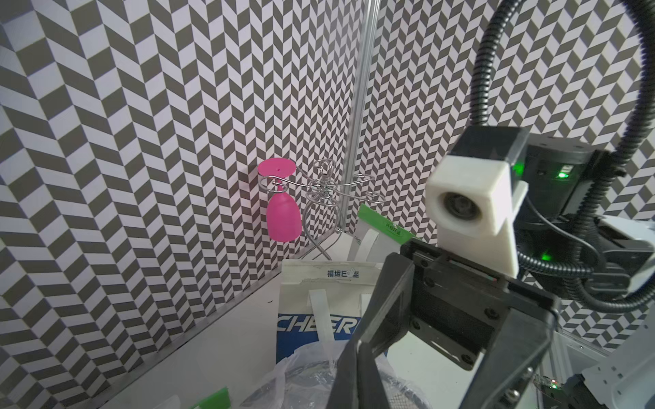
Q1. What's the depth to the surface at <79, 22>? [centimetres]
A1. approx. 25.0 cm

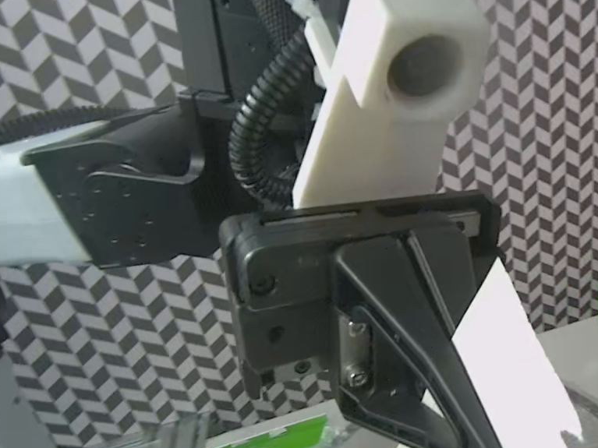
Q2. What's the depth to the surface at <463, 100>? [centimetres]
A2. approx. 14.5 cm

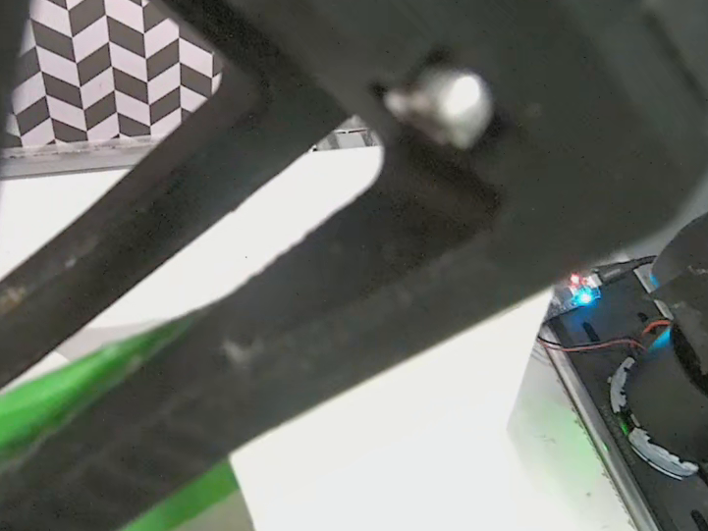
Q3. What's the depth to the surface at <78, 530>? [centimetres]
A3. approx. 6.0 cm

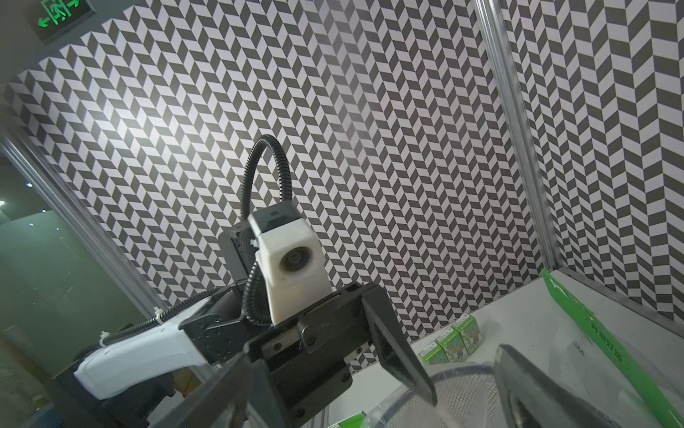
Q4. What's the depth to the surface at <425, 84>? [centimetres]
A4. approx. 54.3 cm

